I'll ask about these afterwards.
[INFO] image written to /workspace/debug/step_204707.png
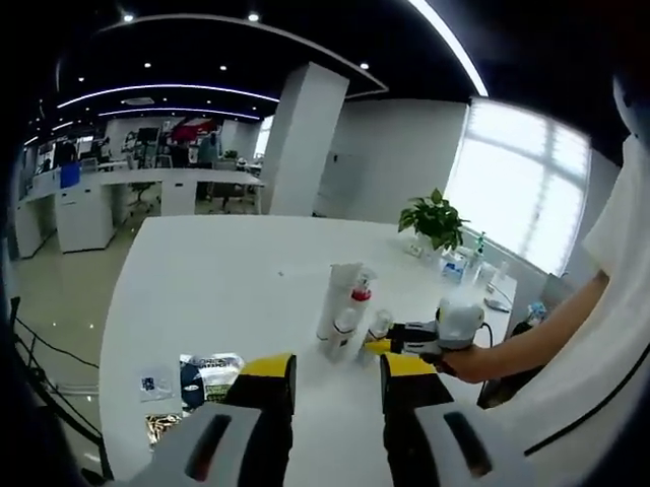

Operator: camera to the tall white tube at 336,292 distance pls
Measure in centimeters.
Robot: About 34.0 cm.
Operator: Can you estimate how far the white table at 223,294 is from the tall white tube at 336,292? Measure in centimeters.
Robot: About 29.1 cm.
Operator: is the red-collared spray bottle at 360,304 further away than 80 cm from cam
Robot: Nope.
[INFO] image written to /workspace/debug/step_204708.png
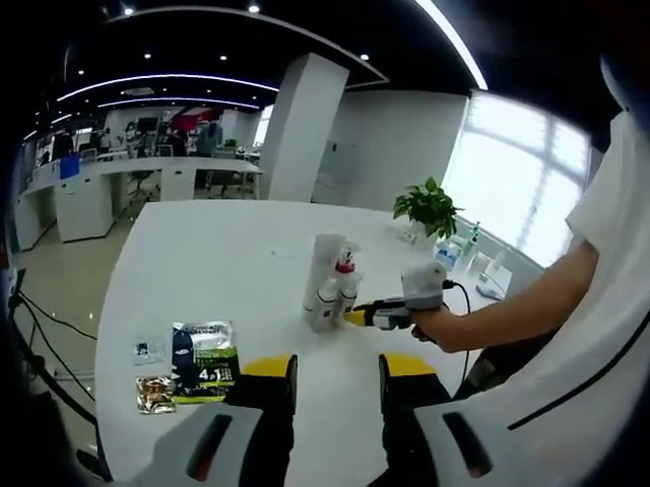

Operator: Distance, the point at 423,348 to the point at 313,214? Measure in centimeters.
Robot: About 86.5 cm.
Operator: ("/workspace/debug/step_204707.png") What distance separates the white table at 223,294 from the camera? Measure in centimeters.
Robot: About 45.4 cm.
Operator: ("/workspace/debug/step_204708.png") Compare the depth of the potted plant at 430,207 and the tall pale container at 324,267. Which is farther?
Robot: The potted plant.
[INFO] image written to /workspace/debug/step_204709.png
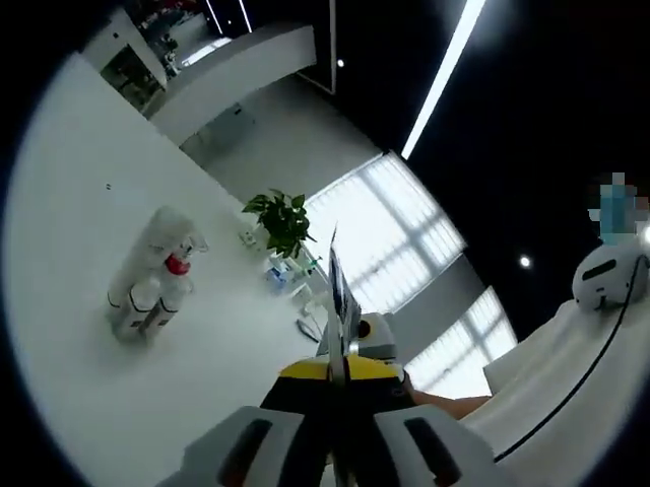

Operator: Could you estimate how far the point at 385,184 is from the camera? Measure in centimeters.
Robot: About 260.3 cm.
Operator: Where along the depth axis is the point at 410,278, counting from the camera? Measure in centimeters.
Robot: About 248.4 cm.
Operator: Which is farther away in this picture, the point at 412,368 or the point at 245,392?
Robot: The point at 412,368.
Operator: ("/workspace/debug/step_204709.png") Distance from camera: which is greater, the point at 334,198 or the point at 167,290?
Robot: The point at 334,198.
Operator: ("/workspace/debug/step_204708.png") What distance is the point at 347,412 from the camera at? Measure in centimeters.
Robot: About 26.3 cm.
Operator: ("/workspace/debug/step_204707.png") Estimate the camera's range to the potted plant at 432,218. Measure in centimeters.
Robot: About 98.8 cm.
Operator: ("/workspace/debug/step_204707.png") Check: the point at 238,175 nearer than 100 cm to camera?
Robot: Nope.
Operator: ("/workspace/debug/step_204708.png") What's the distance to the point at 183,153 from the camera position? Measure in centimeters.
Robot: About 286.3 cm.
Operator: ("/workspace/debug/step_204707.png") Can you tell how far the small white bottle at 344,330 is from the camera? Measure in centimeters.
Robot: About 34.1 cm.
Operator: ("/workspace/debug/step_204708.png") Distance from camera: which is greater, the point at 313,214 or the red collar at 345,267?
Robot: The point at 313,214.
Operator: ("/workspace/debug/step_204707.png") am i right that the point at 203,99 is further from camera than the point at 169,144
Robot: Yep.
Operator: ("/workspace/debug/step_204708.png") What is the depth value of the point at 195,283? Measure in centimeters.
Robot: About 40.8 cm.
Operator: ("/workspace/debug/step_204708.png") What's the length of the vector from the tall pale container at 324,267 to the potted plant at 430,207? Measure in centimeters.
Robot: About 85.3 cm.
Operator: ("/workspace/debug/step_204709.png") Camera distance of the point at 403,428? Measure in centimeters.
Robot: About 4.8 cm.
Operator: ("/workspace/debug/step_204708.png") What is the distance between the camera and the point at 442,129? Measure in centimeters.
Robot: About 210.8 cm.
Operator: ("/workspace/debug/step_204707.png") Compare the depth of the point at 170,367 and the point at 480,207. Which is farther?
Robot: The point at 480,207.
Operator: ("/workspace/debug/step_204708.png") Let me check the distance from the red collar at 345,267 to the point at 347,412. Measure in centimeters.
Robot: About 25.6 cm.
